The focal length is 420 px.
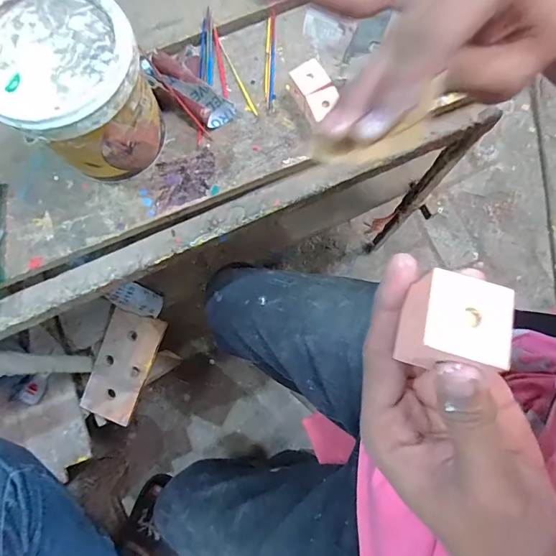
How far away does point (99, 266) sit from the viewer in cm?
43.6

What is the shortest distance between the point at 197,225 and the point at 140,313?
32.3 centimetres

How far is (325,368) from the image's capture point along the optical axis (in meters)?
0.46

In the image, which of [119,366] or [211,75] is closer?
[211,75]

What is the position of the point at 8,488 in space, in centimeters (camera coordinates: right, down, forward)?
(-28.9, 22.5, 44.6)

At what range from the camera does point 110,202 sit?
431 mm

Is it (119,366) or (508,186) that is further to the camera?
(508,186)

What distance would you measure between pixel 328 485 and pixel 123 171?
0.38 meters

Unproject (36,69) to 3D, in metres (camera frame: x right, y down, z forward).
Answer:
(-0.186, -0.161, 0.322)

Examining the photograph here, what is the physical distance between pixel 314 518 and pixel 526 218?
1.01 metres

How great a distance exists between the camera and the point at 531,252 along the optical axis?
3.563 feet

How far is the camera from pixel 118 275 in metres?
0.44

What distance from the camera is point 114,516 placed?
0.83 meters

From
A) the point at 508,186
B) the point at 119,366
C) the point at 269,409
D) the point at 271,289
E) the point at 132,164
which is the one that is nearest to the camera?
the point at 132,164

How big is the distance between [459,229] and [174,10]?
872 mm

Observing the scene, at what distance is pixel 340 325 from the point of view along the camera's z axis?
18.26 inches

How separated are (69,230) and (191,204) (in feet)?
0.42

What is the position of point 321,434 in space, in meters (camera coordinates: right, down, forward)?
(0.054, 0.195, 0.518)

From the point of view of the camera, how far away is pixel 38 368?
1.844ft

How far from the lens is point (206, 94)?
1.425ft

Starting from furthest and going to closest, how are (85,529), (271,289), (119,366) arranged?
(119,366) → (85,529) → (271,289)

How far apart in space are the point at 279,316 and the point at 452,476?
336mm
